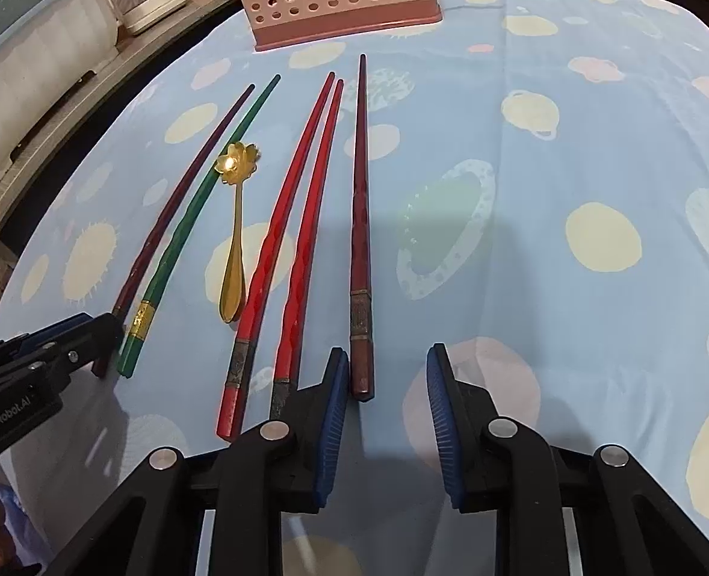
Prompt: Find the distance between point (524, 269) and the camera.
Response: 0.130 metres

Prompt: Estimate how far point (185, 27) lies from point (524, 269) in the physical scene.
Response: 0.586 metres

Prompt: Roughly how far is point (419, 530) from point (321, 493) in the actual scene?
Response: 0.051 metres

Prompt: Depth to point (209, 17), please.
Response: 0.456 metres

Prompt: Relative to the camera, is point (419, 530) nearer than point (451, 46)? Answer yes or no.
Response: yes

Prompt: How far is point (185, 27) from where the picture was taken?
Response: 0.424 metres

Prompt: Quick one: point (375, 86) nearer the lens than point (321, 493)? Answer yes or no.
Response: no

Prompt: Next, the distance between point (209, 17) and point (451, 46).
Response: 0.465 metres

